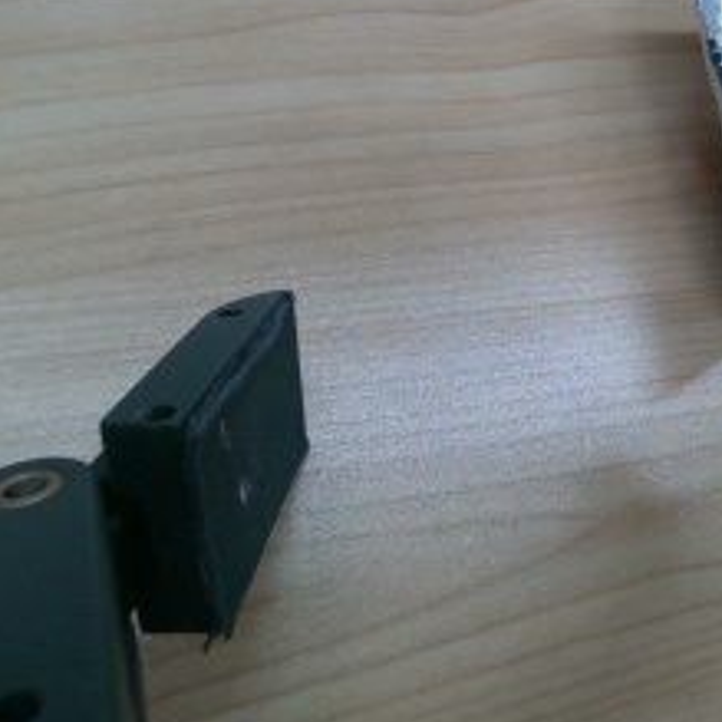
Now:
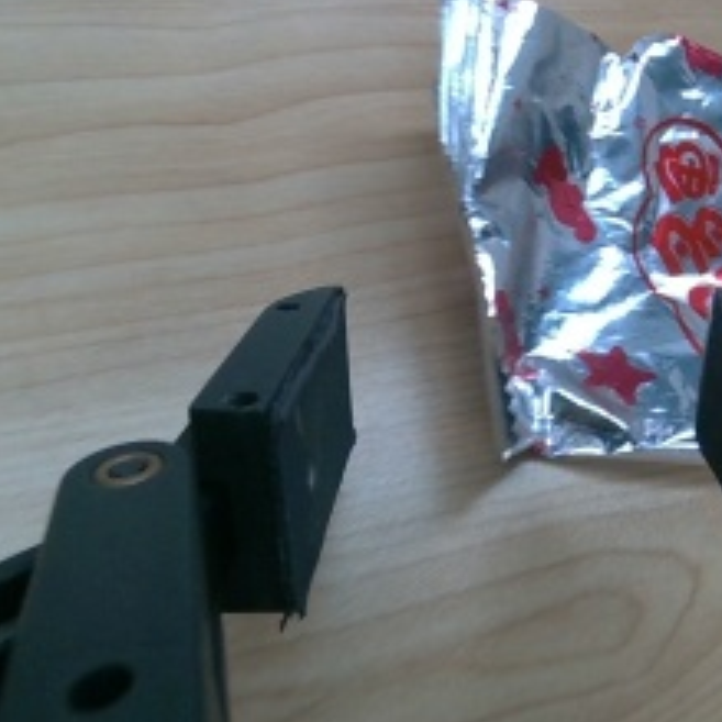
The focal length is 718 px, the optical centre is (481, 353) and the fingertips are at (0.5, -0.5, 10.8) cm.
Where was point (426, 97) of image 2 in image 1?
[640, 2]
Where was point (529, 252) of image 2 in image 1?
out of view
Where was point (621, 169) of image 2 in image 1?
out of view
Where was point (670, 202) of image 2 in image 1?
out of view
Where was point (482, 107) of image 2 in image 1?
out of view
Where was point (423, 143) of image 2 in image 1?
[649, 42]
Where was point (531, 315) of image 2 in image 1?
out of view
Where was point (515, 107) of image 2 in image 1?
out of view
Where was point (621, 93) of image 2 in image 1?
out of view
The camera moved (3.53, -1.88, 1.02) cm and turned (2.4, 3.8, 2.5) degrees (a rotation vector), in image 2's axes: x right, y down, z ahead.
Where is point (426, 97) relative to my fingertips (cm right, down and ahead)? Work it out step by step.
In image 1: (640, 2)
Lens distortion: small
Corrected for the turn = (640, 2) rotated by (-2.4, -3.8, -2.5) degrees = (574, 37)
Shift in x = 574 - 426 = 148 px
Pixels from centre = 574 - 481 = 93 px
Depth = (focal length * move right - pixels from centre * move ahead) / shift = (718 * 3.53 - 93 * 1.02) / 148 = (2534.54 - 94.86) / 148 = 2439.68 / 148 = 16.5 cm
Right of the camera = (x - centre x) * depth / focal length = (426 - 481) * 16.5 / 718 = -1.3 cm
Down from the camera = (y - centre y) * depth / focal length = (97 - 353) * 16.5 / 718 = -5.9 cm
From the fingertips = (right, down, depth) - fingertips = (-1.3, -5.9, 16.5) - (0.5, -0.5, 10.8) = (-1.8, -5.4, 5.7) cm
If I closed now, would that point be between the fingertips? no
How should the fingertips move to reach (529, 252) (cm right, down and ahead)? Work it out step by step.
In image 1: out of view, so can't triangulate
Depth ~ 13.8 cm
Right of the camera = (x - centre x) * depth / focal length = (529 - 481) * 13.8 / 718 = 0.9 cm
Down from the camera = (y - centre y) * depth / focal length = (252 - 353) * 13.8 / 718 = -1.9 cm
From the fingertips = (right, down, depth) - fingertips = (0.9, -1.9, 13.8) - (0.5, -0.5, 10.8) = (0.4, -1.4, 3.0) cm
If I closed now, would that point be between the fingertips? no
